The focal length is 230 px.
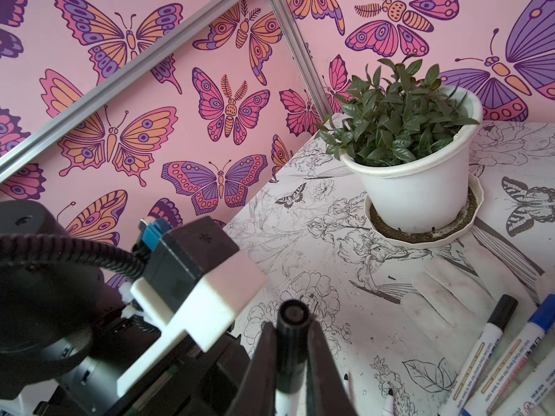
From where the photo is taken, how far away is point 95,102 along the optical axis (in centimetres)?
49.7

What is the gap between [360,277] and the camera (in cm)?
35.4

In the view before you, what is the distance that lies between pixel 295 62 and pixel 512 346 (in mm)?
731

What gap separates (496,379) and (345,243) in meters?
0.236

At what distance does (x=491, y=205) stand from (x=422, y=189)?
0.131m

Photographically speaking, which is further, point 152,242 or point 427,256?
point 427,256

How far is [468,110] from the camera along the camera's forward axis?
0.256 metres

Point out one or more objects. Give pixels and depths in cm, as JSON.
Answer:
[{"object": "black cap", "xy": [291, 317], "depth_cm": 8.5}]

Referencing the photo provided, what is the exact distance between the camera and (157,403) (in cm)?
12.1

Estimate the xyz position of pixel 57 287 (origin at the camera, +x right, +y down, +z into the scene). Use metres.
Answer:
(-0.113, 0.038, 0.128)

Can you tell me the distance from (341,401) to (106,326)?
0.158m

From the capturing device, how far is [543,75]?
12.52 inches

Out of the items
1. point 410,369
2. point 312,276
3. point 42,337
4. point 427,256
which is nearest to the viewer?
point 42,337

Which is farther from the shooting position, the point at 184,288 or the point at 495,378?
the point at 495,378

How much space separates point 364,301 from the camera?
0.330 metres

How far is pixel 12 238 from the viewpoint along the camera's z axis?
85mm

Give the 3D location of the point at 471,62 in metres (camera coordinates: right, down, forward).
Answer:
(0.332, -0.232, 0.379)

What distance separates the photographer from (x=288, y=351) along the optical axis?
0.278 ft
